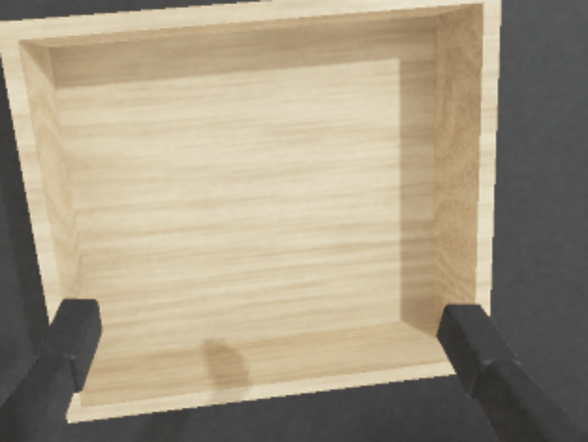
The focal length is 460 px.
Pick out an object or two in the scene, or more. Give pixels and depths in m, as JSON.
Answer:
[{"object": "tray", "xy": [260, 187], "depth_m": 0.207}]

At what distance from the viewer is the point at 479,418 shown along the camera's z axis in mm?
275

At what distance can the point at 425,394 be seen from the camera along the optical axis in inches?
10.36

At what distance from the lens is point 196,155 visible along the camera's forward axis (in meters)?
0.196

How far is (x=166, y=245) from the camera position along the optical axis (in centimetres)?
20.5

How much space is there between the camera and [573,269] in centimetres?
25.9

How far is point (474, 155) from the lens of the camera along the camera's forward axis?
0.190 meters
